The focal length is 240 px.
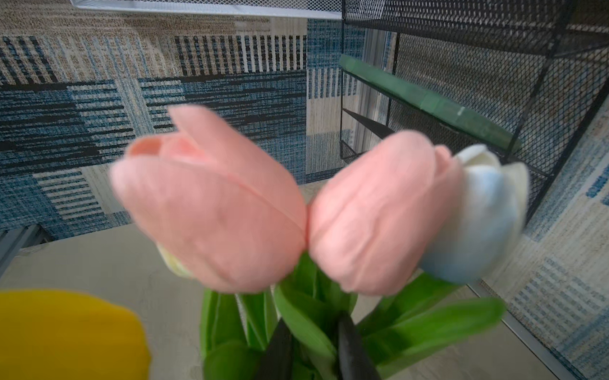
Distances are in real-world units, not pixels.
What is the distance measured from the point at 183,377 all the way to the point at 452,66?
56.9cm

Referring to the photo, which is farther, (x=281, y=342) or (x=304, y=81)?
(x=304, y=81)

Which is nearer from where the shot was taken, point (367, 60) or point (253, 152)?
point (253, 152)

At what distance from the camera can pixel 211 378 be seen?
0.286 feet

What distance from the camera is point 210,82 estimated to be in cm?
48.8

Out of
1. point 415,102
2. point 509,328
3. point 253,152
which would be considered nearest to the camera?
point 253,152

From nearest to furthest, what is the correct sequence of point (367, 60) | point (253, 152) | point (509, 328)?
1. point (253, 152)
2. point (509, 328)
3. point (367, 60)

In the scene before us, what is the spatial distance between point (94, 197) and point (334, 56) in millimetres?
586

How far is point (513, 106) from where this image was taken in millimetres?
319

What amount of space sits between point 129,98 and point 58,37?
0.109m

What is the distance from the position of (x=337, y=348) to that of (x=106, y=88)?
1.802ft

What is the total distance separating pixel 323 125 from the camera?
2.040ft

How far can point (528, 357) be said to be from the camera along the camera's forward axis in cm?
30.7

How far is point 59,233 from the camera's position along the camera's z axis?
54.1 centimetres

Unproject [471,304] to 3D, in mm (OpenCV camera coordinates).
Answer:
(57, 37, 80)

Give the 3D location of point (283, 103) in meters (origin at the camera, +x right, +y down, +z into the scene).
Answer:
(-0.047, -0.185, 0.557)

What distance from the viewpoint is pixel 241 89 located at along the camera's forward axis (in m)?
0.513

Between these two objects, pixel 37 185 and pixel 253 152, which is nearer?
pixel 253 152

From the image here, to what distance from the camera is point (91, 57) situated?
414 mm

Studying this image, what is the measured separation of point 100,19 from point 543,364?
31.05 inches

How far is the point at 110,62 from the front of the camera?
1.395 feet

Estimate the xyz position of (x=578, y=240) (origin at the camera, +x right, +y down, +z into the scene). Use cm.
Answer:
(34.1, 5.9, 28.4)

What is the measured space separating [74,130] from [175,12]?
29.6 centimetres
